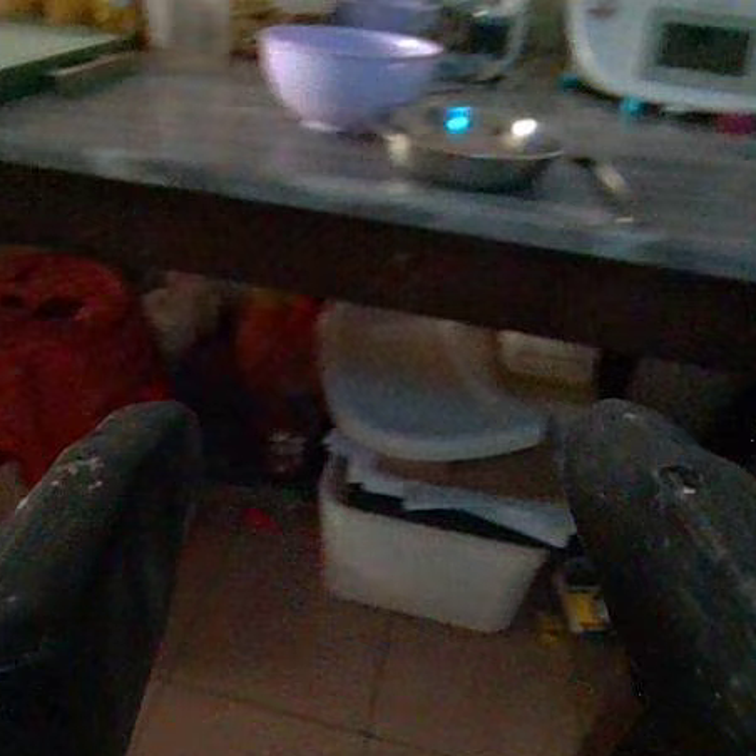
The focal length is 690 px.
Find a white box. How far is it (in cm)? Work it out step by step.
Pixel: (454, 577)
Edges: (321, 520), (517, 606)
Size in the image = sqrt((517 - 321)^2 + (606 - 520)^2) = 214 px
Real size: about 29.8 cm
Distance = focal length * real size / size in the image = 690 * 29.8 / 214 = 96.1 cm
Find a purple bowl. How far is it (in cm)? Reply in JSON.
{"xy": [338, 79], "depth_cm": 50.5}
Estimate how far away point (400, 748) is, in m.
0.841
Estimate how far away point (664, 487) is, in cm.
7.4
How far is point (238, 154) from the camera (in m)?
0.477
